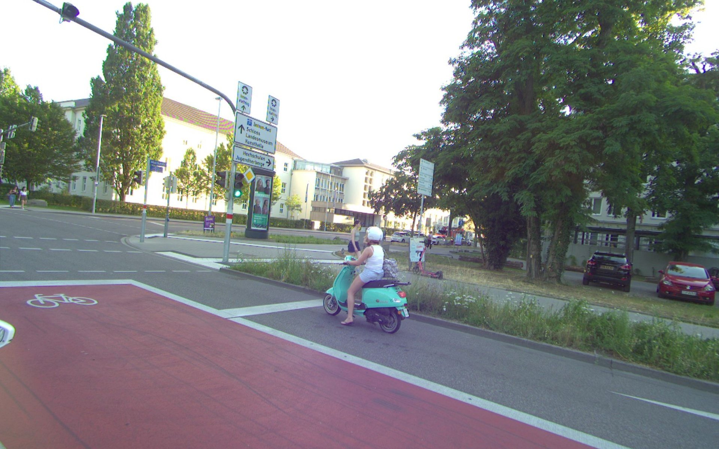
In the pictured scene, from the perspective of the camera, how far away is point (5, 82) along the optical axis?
40.5 meters

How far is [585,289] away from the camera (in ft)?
49.8

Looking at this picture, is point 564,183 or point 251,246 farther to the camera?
point 251,246

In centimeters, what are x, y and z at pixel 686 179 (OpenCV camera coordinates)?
(2363, -384, 2683)

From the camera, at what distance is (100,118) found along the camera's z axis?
1447 inches

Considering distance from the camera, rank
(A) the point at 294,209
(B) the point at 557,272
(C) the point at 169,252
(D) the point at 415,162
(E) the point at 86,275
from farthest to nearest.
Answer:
1. (A) the point at 294,209
2. (D) the point at 415,162
3. (B) the point at 557,272
4. (C) the point at 169,252
5. (E) the point at 86,275

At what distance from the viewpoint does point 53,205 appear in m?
35.8

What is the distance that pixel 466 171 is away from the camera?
62.7ft

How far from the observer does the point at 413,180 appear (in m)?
40.2

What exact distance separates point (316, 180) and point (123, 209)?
41.0 meters

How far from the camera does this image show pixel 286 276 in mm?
9823

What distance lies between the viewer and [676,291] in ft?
49.4

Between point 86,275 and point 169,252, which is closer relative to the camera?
point 86,275

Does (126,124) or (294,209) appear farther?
(294,209)

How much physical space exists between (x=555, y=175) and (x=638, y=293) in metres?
8.73

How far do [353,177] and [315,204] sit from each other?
15.4m

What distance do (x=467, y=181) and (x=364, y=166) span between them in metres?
58.6

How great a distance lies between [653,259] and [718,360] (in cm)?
2932

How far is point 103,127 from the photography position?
37.2 metres

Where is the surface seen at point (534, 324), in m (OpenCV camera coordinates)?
(3.18, 1.59, 6.80)

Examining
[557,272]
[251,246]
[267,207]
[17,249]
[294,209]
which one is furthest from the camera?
[294,209]

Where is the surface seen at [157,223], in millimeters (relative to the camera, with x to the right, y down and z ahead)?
(-17512, -955, 31835)

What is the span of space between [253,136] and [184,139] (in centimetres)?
5007
